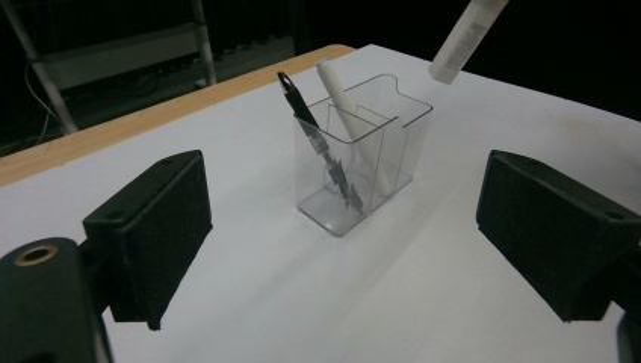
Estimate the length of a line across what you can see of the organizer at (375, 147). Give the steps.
True size ≈ 14.7 cm
Opposite edges: (296, 194), (414, 100)
Size in the image = √((414 - 296)² + (194 - 100)²) = 151 px
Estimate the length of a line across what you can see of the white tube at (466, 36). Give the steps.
True size ≈ 2.3 cm
Opposite edges: (454, 28), (478, 44)
Size in the image = √((478 - 454)² + (44 - 28)²) = 29 px
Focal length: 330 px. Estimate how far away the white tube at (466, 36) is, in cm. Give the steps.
Distance = focal length · true size / size in the image = 330 · 2.3 / 29 = 26.2 cm
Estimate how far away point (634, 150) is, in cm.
41.0
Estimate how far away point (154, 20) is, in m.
1.94
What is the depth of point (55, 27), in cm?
165.0
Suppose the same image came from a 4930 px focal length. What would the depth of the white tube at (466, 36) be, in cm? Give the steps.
Distance = focal length · true size / size in the image = 4930 · 2.3 / 29 = 391.0 cm
